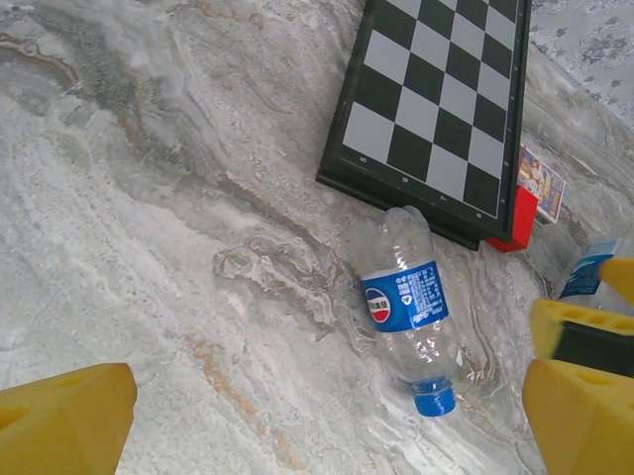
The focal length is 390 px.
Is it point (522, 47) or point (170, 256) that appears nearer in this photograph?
point (170, 256)

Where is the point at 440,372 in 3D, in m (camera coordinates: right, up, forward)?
(0.087, -0.099, 0.284)

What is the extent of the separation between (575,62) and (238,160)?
1.692ft

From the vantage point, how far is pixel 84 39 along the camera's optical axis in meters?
0.273

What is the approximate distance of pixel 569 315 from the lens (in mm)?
195

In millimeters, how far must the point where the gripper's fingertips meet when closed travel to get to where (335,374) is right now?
217

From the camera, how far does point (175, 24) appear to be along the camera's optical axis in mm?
303

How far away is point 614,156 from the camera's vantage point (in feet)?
1.732

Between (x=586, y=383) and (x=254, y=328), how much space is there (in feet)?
0.757

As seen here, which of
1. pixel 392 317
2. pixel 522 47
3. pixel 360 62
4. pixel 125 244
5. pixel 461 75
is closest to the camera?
pixel 125 244

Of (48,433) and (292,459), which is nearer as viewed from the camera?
(48,433)

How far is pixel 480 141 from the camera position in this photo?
360mm

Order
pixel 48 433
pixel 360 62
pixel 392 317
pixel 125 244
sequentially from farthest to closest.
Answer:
pixel 360 62
pixel 392 317
pixel 125 244
pixel 48 433

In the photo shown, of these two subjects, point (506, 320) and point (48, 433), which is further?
point (506, 320)

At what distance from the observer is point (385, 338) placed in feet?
0.942

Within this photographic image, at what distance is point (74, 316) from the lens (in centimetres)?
23.7

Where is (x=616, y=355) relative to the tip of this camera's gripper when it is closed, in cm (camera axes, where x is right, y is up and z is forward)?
(12.3, -1.5, 6.9)

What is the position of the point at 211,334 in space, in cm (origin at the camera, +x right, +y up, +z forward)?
(-7.6, -6.7, 26.7)

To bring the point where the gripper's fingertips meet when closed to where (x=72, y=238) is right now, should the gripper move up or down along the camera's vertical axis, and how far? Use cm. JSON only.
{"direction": "up", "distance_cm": 3.4}

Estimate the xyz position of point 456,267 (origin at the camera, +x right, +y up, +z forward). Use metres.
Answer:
(0.128, -0.028, 0.369)

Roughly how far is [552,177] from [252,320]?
1.198 ft

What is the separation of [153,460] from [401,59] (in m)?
0.358

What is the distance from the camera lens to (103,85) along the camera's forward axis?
0.271m

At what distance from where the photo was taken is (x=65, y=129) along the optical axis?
25.6 cm

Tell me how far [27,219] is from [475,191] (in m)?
0.336

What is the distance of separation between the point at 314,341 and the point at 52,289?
0.580ft

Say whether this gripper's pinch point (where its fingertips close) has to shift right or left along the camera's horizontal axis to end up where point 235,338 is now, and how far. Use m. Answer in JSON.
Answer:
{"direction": "left", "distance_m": 0.062}
